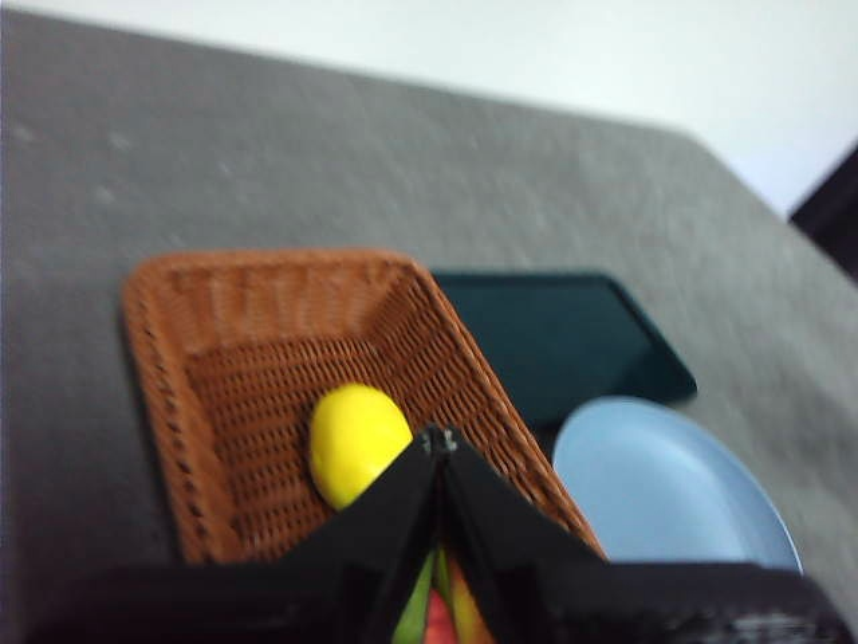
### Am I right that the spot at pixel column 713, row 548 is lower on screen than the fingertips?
yes

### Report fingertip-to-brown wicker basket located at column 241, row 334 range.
28.5 cm

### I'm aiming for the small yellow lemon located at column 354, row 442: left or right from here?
left

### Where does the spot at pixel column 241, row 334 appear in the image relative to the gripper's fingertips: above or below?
above

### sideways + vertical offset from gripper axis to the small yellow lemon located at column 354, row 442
left 4.3 cm, down 9.5 cm

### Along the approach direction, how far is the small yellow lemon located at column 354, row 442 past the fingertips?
15.6 cm

